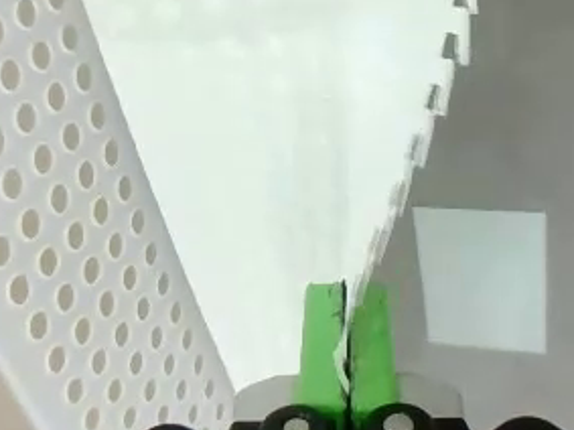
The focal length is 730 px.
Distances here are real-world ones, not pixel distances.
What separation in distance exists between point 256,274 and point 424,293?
53 millimetres

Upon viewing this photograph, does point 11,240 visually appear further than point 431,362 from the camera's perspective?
No

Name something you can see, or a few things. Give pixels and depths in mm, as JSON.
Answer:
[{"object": "small white label", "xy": [481, 280], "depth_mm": 199}, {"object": "paper", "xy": [264, 90], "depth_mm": 189}]

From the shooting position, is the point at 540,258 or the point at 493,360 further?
the point at 493,360

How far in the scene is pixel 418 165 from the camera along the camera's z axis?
0.609ft

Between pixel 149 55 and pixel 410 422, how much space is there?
131mm

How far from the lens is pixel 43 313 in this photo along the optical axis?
0.188m

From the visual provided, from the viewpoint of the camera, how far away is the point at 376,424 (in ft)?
0.336

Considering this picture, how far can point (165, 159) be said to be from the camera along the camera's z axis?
215mm

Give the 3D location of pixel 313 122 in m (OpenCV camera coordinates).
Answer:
(0.007, -0.024, 0.189)

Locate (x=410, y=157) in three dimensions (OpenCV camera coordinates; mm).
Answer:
(31, -15, 185)

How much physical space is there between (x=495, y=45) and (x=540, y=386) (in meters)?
0.112

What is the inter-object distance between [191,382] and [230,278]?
4.3 cm

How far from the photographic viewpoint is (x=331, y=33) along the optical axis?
0.173m

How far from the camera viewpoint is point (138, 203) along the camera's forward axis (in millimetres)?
220

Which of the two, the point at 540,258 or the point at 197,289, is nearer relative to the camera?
the point at 540,258

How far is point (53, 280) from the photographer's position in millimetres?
190

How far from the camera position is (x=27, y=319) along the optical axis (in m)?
0.184
